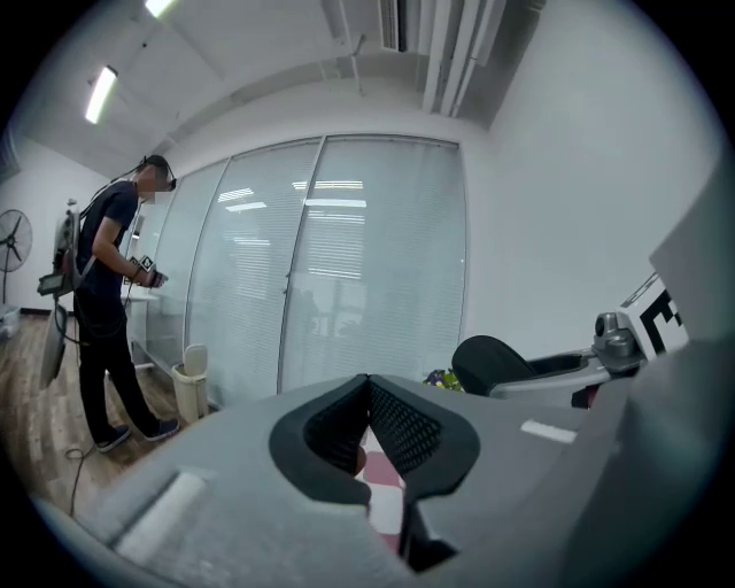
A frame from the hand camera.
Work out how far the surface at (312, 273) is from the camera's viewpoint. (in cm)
104.3 centimeters
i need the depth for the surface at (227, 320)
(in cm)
108.0 centimeters
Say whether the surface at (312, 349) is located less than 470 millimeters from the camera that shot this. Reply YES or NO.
NO
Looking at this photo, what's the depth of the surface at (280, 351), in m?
1.014 meters
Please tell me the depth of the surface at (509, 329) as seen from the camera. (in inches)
32.3 inches
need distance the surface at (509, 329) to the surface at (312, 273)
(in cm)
121.1 centimeters
